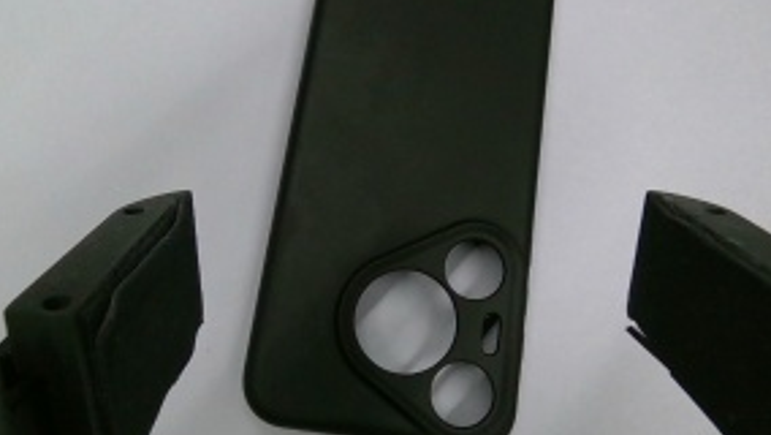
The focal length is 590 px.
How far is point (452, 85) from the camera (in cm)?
18.7
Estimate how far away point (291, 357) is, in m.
0.17
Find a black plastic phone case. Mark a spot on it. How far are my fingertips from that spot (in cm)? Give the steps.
Where the fingertips would meet: at (432, 239), depth ≈ 11.2 cm
Black plastic phone case: at (414, 140), depth ≈ 18.3 cm
Forward = object depth − fingertip depth = 18.3 − 11.2 = 7.1 cm
Right of the fingertips ≈ 0.0 cm
Down from the fingertips ≈ -2.9 cm
Total distance = √(forward² + right² + down²) = √(7.1² + 0.0² + (-2.9)²) = 7.7 cm
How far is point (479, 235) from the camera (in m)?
0.18
